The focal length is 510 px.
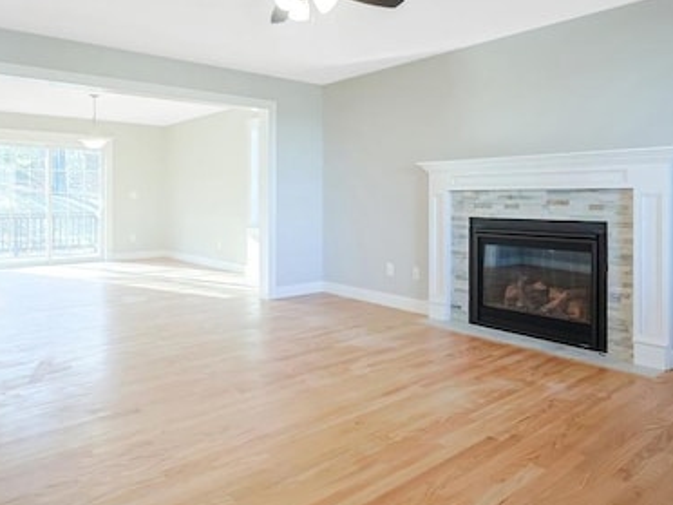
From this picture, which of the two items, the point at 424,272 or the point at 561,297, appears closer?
the point at 561,297

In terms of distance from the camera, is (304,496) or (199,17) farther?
(199,17)

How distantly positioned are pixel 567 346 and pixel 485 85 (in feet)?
7.37

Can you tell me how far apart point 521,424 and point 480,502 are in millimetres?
818

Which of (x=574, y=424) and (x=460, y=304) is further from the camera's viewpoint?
(x=460, y=304)

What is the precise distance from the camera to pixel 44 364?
3.24 m

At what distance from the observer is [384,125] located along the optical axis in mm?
5452

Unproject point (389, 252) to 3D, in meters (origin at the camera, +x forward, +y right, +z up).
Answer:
(5.52, 0.52, 0.02)

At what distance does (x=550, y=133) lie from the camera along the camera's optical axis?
170 inches

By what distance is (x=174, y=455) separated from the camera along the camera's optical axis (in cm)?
223

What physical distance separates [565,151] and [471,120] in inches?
34.1

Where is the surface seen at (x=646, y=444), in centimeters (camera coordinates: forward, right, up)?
(269, 138, -86)

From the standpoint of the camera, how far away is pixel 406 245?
17.6 ft

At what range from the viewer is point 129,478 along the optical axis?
2.02m

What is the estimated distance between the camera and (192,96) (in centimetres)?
485

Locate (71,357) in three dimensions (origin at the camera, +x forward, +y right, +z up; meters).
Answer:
(3.42, -1.90, -0.75)

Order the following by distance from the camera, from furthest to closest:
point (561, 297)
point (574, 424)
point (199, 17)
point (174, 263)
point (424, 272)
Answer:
1. point (174, 263)
2. point (424, 272)
3. point (561, 297)
4. point (199, 17)
5. point (574, 424)

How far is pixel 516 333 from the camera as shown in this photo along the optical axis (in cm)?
451

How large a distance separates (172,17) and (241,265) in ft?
15.8

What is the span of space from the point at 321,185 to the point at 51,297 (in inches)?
134

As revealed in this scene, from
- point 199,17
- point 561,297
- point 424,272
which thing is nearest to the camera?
point 199,17

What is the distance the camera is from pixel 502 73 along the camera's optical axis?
4.53 m

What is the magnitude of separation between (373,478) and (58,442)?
1.42m
